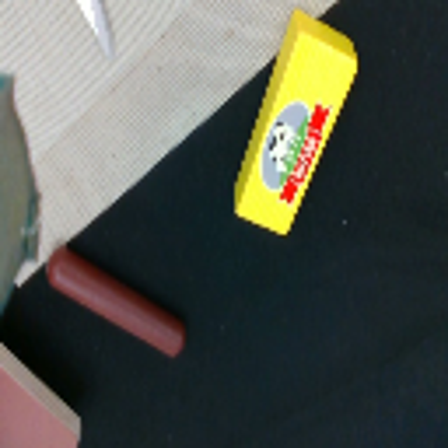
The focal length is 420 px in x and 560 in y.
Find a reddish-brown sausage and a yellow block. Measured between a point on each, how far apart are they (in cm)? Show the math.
Reddish-brown sausage: pixel (71, 274), depth ≈ 28.9 cm
Yellow block: pixel (316, 64), depth ≈ 21.5 cm
Offset across the image ≈ 17.1 cm
Depth offset = 28.9 − 21.5 = 7.4 cm
Total distance = √(offset across the image² + depth offset²) = √(17.1² + 7.4²) = 18.6 cm
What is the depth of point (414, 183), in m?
0.268
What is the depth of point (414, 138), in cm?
25.5
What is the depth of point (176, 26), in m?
0.226
